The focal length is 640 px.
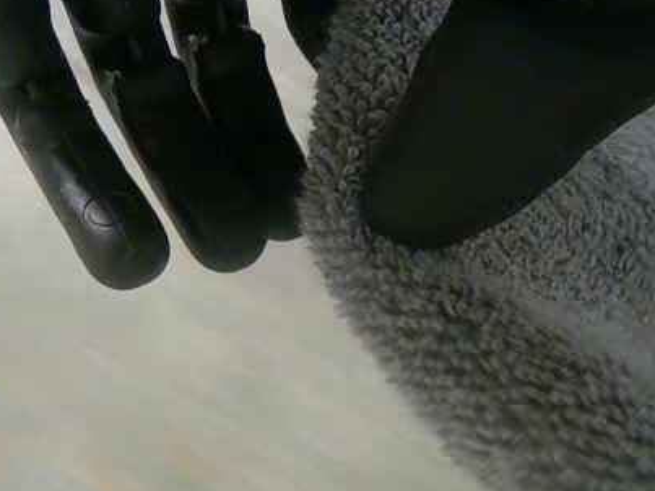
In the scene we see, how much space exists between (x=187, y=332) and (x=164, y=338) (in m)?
0.02

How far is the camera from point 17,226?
0.59 metres

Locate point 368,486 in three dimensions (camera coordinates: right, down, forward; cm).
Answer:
(3.6, 21.7, 56.4)

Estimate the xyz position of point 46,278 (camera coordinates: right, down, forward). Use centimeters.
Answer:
(-26.5, 3.1, 58.6)

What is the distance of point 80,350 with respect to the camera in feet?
1.88

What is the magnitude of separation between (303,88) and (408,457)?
37.6 cm

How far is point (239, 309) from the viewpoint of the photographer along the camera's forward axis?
596 millimetres

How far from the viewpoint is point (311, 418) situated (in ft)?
1.89

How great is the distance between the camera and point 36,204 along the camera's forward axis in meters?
0.60

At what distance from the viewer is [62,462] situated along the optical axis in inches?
21.53

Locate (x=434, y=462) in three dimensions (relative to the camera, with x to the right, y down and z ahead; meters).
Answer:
(0.097, 0.197, 0.574)

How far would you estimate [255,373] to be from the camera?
1.910ft

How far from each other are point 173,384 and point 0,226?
8.84 inches

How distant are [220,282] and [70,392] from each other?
16.9 centimetres

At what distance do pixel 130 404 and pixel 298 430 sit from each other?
0.15 meters

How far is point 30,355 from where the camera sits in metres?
0.57

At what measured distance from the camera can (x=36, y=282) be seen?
58.4cm
